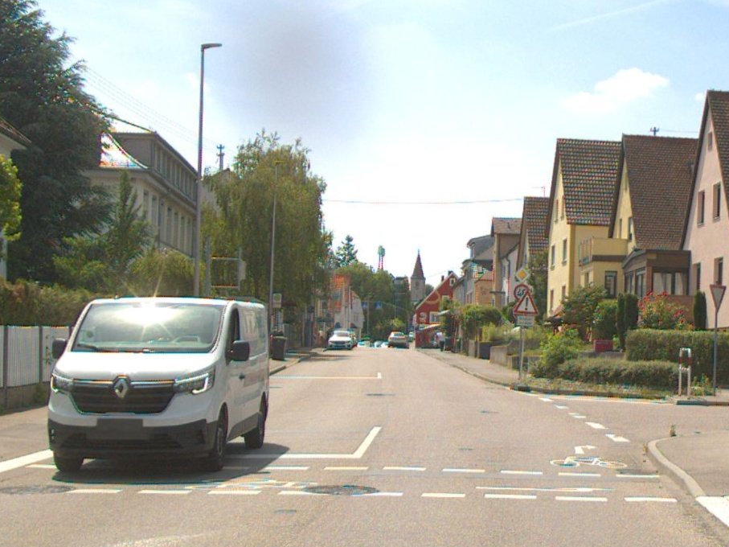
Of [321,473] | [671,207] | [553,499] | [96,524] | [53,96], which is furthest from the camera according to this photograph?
[671,207]

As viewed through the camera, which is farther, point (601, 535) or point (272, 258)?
point (272, 258)

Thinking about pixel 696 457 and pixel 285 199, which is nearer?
pixel 696 457

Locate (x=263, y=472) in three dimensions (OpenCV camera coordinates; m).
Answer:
(-1.21, 2.30, 15.88)

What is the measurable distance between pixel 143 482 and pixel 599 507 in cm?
535

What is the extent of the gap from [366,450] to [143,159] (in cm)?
5146

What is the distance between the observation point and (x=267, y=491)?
13894 mm

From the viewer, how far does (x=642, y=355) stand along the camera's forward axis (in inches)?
1693

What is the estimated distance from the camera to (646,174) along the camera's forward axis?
219 ft

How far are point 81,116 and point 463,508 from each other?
39373mm

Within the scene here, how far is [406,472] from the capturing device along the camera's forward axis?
51.1ft

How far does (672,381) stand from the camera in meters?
35.5

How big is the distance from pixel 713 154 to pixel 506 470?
3735 cm

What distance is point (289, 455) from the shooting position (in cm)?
1802

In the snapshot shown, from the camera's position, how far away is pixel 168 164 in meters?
74.7

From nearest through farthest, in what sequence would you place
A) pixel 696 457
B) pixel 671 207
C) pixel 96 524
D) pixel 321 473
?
1. pixel 96 524
2. pixel 321 473
3. pixel 696 457
4. pixel 671 207

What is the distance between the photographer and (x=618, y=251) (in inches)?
2637

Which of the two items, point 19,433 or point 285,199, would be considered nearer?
point 19,433

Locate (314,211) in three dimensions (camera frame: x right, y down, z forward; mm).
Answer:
(-2781, -3302, 75117)

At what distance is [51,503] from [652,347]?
32.0 m

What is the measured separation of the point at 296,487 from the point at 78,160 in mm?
34551

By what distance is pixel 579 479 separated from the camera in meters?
15.0

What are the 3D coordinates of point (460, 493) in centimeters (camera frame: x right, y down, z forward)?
(100, 219, 1347)
